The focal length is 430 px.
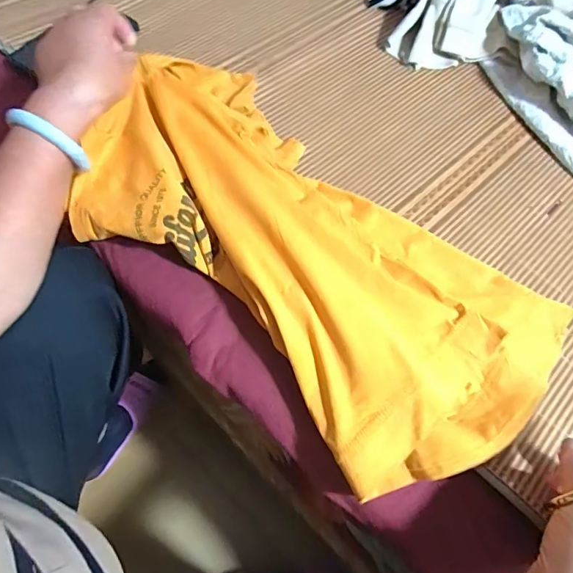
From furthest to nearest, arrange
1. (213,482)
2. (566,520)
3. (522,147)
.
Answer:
(213,482) > (522,147) > (566,520)

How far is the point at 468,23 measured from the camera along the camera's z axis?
58.6 cm

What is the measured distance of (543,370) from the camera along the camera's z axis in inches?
15.30

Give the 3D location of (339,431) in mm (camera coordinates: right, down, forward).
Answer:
(44, 121, 343)

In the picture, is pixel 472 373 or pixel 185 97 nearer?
pixel 472 373

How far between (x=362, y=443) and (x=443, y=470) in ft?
0.224

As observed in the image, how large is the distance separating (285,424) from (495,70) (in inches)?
21.76

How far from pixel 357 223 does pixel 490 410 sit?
227mm

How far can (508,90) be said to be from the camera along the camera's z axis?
0.578m

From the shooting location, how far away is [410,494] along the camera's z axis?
346 mm

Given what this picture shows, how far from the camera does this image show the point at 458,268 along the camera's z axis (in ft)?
1.479

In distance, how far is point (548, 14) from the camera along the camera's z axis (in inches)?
21.39

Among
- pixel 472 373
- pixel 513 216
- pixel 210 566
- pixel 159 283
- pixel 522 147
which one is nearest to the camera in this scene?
pixel 472 373

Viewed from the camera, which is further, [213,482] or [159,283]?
[213,482]

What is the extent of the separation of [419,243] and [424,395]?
0.182m

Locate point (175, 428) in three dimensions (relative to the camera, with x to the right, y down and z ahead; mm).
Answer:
(-205, 270, 799)

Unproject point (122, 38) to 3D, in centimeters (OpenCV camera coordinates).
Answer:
(-17.1, -25.9, 47.8)

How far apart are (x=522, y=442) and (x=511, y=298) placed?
0.460 feet

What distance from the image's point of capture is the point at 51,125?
38.9 cm

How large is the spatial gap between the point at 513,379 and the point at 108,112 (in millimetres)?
471

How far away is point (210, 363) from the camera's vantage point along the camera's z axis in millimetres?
411

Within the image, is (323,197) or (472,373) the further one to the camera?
(323,197)

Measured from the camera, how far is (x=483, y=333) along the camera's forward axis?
387mm
